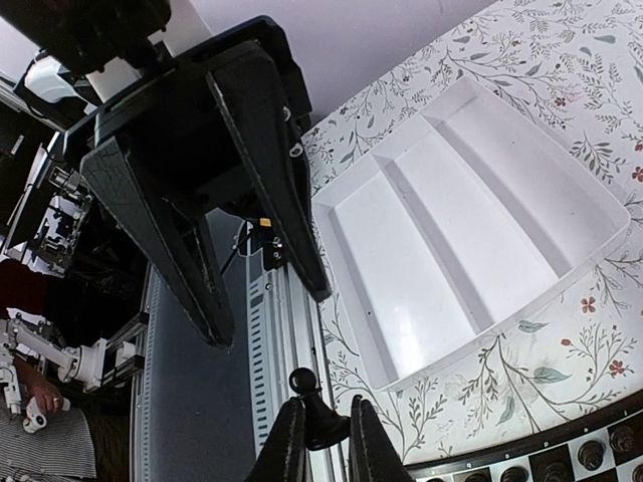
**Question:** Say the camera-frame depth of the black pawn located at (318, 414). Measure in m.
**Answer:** 0.085 meters

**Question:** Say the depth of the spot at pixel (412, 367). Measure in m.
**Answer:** 0.301 meters

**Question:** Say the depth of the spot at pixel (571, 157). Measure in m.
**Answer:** 0.271 meters

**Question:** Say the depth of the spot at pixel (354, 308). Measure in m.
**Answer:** 0.364 meters

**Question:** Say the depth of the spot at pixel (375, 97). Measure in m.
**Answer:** 0.519 meters

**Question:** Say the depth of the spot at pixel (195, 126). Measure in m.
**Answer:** 0.115 meters

